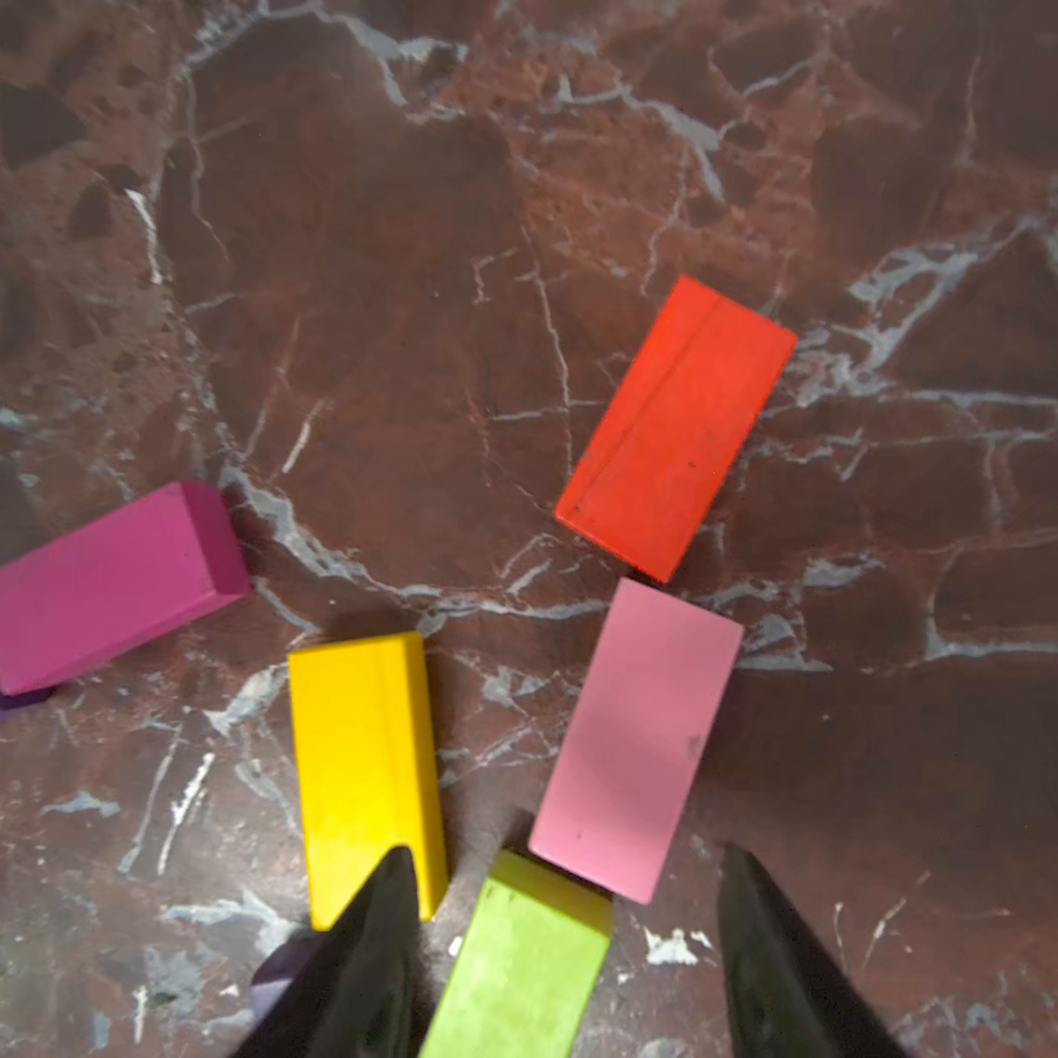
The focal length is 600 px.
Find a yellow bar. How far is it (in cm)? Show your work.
Location: (368, 770)
Edge pixels: (299, 787), (438, 775)
Apparent span = sqrt((438 - 299)^2 + (787 - 775)^2) = 140 px
Actual span ≈ 3.2 cm
Depth = focal length * actual span / apparent span = 600 * 3.2 / 140 = 13.7 cm
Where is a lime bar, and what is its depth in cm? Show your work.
Location: (524, 953)
Edge pixels: (460, 952), (589, 1001)
Apparent span = sqrt((589 - 460)^2 + (1001 - 952)^2) = 138 px
Actual span ≈ 3.0 cm
Depth = focal length * actual span / apparent span = 600 * 3.0 / 138 = 13.0 cm
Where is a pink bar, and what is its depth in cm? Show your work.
Location: (639, 732)
Edge pixels: (571, 719), (699, 763)
Apparent span = sqrt((699 - 571)^2 + (763 - 719)^2) = 135 px
Actual span ≈ 2.9 cm
Depth = focal length * actual span / apparent span = 600 * 2.9 / 135 = 12.9 cm
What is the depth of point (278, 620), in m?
0.155
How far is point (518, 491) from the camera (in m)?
0.151
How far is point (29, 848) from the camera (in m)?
0.158
